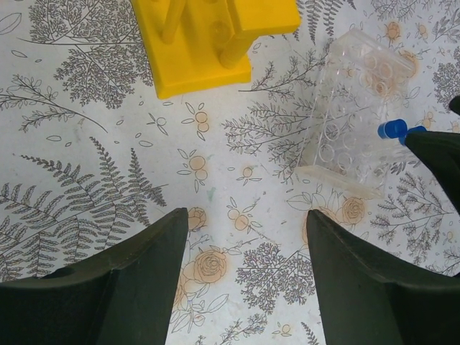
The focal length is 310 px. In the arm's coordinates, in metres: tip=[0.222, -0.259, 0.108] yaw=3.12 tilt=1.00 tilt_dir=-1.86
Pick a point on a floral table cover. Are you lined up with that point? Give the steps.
Floral table cover: at (80, 156)
Where the gripper would land if lowered vertically: (199, 208)
Offset right in the picture ≈ -0.085 m
Offset up in the picture ≈ 0.037 m
Picture right, in the arm's axes = (cos(yaw), sin(yaw)) = (cos(3.12), sin(3.12)) = (-1.000, 0.022)
Picture up, in the arm's axes = (-sin(yaw), cos(yaw)) = (-0.022, -1.000)
Move = offset right × picture right + offset up × picture up = -0.085 × (-1.000, 0.022) + 0.037 × (-0.022, -1.000) = (0.084, -0.039) m
Goal = tip + move = (0.222, -0.259) + (0.084, -0.039) = (0.306, -0.298) m
Distance to move = √(0.084² + (-0.039)²) = 0.093 m
Lined up (within 0.02 m)? 0.093 ≥ 0.02, so no
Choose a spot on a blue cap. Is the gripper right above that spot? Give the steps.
Blue cap: at (393, 129)
Where the gripper would land if lowered vertically: (199, 208)
Offset right in the picture ≈ 0.112 m
Offset up in the picture ≈ 0.055 m
Picture right, in the arm's axes = (cos(yaw), sin(yaw)) = (cos(3.12), sin(3.12)) = (-1.000, 0.022)
Picture up, in the arm's axes = (-sin(yaw), cos(yaw)) = (-0.022, -1.000)
Move = offset right × picture right + offset up × picture up = 0.112 × (-1.000, 0.022) + 0.055 × (-0.022, -1.000) = (-0.113, -0.053) m
Goal = tip + move = (0.222, -0.259) + (-0.113, -0.053) = (0.109, -0.312) m
Distance to move = √((-0.113)² + (-0.053)²) = 0.125 m
Lined up (within 0.02 m)? 0.125 ≥ 0.02, so no
